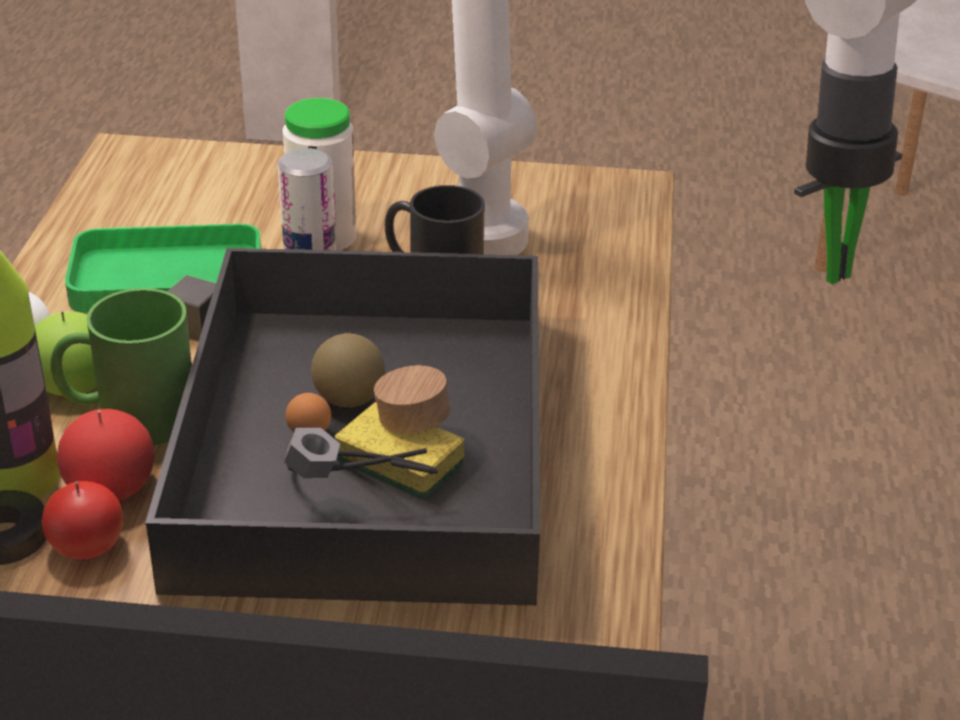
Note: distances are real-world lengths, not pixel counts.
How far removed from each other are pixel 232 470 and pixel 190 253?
1.195 feet

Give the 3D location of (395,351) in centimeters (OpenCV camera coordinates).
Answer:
(-8.1, -0.8, 153.7)

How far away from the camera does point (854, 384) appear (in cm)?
285.8

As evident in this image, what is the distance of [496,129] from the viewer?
1594 mm

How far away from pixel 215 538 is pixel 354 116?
2.543m

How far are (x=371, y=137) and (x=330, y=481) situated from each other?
2.299 metres

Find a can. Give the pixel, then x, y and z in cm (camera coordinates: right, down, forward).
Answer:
(307, 200), at (-16.8, -15.6, 157.0)

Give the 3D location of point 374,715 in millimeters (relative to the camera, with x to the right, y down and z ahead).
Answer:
(-59, 198, 896)

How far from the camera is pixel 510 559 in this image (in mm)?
1235

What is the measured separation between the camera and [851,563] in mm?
2477

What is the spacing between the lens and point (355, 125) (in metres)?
3.640

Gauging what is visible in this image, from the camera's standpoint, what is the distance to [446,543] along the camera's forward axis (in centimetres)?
122.8

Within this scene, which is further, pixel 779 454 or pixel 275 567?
pixel 779 454

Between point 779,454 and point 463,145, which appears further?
point 779,454

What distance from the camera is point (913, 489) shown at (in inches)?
103.30

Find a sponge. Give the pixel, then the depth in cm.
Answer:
(393, 443), 137.7 cm

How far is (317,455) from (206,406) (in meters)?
0.173

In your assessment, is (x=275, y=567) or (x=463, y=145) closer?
(x=275, y=567)

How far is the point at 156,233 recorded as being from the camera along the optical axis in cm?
167.5
